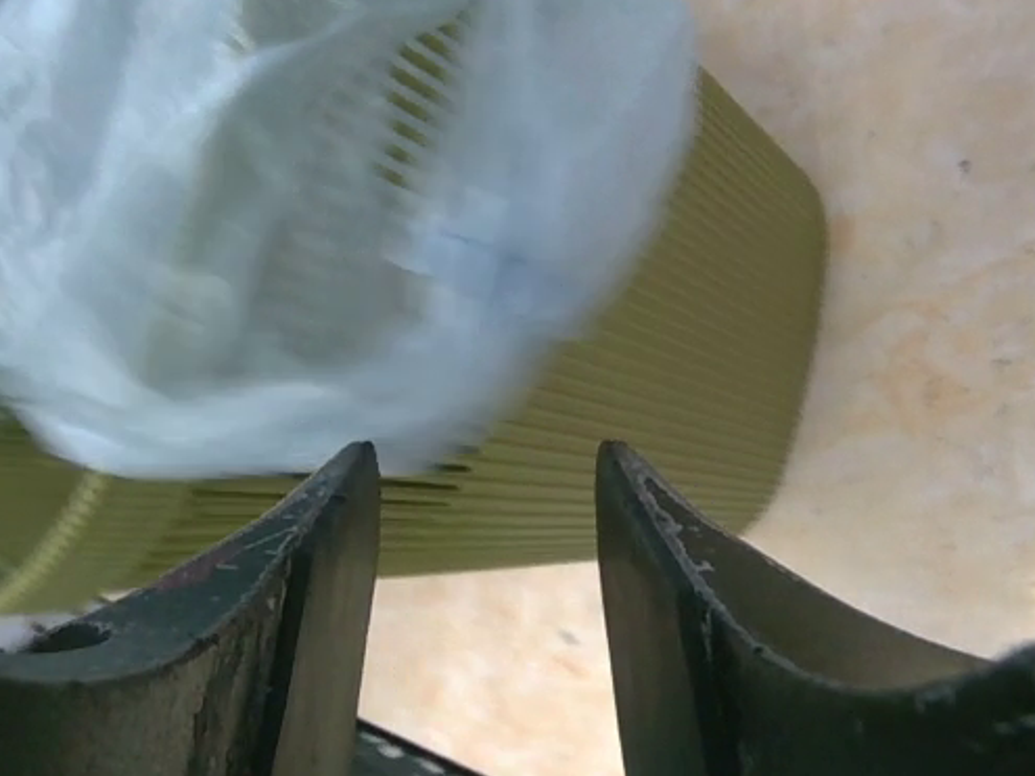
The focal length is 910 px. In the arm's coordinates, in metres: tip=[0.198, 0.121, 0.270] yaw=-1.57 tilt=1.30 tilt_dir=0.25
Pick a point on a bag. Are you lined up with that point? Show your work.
Bag: at (260, 157)
Where the gripper would land, going straight down: (962, 555)
Offset right in the image ≈ -0.030 m
Offset up in the image ≈ 0.053 m
Image right, in the arm's axes = (cos(yaw), sin(yaw)) = (cos(-1.57), sin(-1.57)) = (0.001, -1.000)
Image up, in the arm's axes = (-sin(yaw), cos(yaw)) = (1.000, 0.001)
Move = offset right × image right + offset up × image up = -0.030 × (0.001, -1.000) + 0.053 × (1.000, 0.001) = (0.053, 0.030) m
Target = tip + move = (0.198, 0.121) + (0.053, 0.030) = (0.251, 0.151) m
Length of the move = √(0.053² + 0.030²) = 0.061 m
Lined up (within 0.02 m)? 0.061 ≥ 0.02, so no
